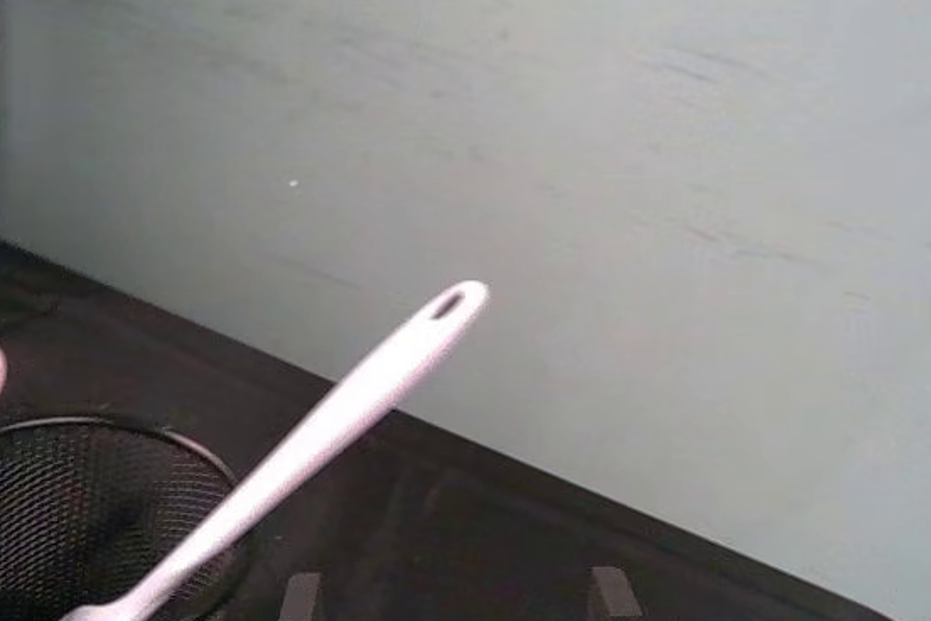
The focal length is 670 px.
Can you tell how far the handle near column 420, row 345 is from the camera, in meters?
0.17 meters.

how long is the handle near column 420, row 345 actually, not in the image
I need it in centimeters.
13 centimeters.

